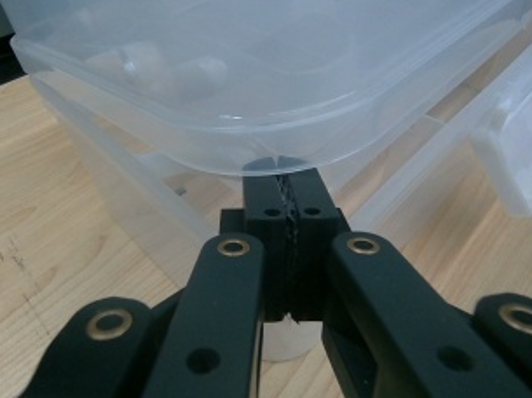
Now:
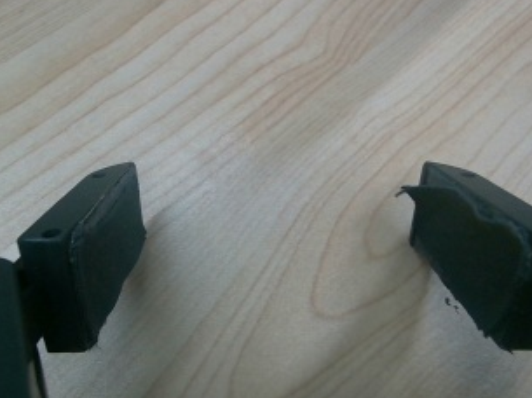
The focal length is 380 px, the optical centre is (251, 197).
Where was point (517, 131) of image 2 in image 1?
out of view
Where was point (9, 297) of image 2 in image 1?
on the gripper
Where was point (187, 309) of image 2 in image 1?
out of view
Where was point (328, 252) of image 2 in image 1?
out of view
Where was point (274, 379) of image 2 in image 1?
out of view
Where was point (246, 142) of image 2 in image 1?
out of view
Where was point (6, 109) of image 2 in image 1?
out of view
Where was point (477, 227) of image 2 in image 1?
on the gripper
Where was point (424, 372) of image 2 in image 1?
out of view
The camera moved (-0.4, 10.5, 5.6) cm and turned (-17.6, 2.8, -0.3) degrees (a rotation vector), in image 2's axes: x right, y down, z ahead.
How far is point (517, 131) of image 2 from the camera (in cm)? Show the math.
Match in image 1: out of view, so can't triangulate
Depth ≈ 12.1 cm
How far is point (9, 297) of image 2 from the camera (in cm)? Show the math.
Match in image 1: it moves with the camera, so can't triangulate
Depth ≈ 5.6 cm
